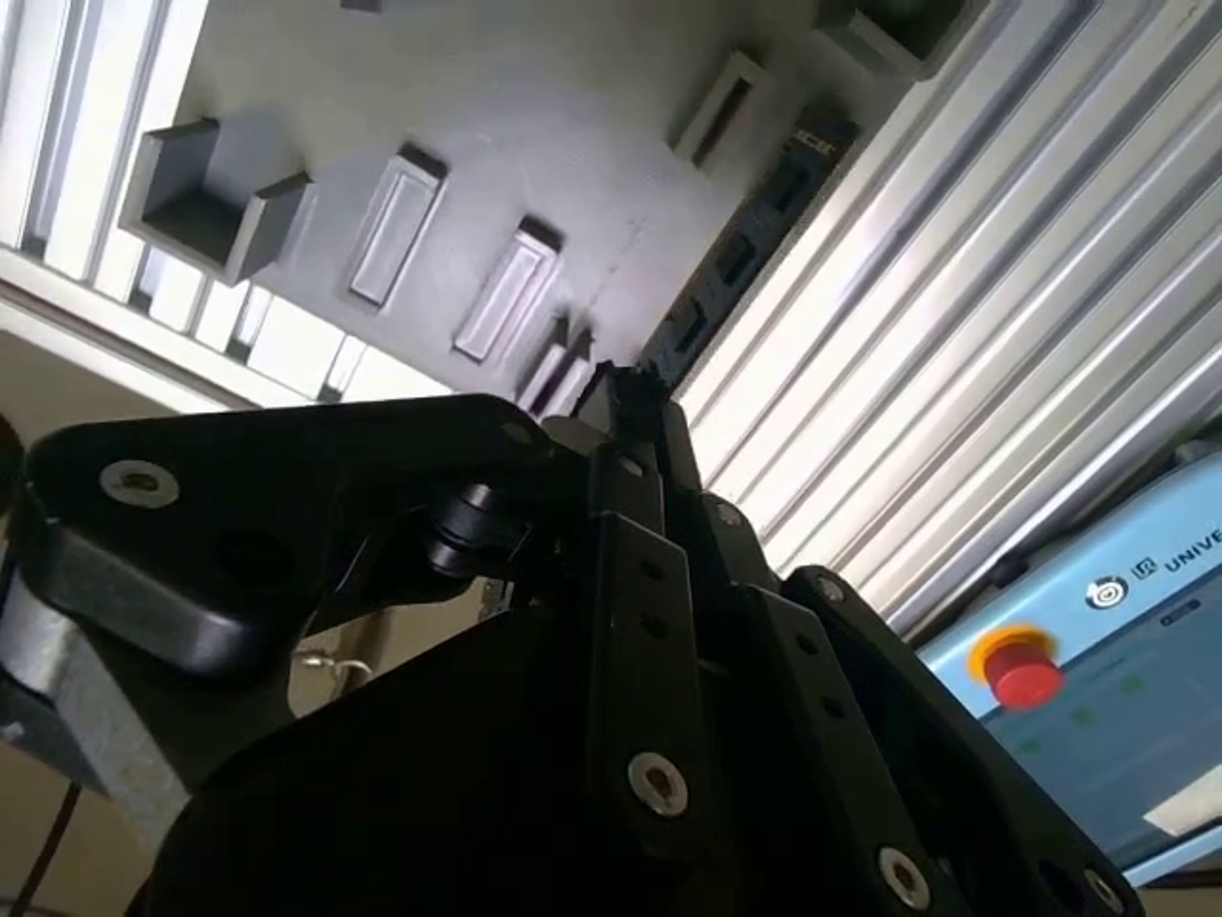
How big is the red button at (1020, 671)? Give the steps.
True size ≈ 2.9 cm
Opposite edges: (1007, 644), (1038, 706)
Apparent size = sqrt((1038 - 1007)^2 + (706 - 644)^2) = 69 px
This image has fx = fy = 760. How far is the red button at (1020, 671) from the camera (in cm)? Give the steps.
Distance = focal length * true size / apparent size = 760 * 2.9 / 69 = 31.9 cm
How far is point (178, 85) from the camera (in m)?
0.26
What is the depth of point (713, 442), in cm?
32.6
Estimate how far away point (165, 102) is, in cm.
25.9
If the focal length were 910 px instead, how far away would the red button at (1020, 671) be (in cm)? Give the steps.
Distance = focal length * true size / apparent size = 910 * 2.9 / 69 = 38.2 cm
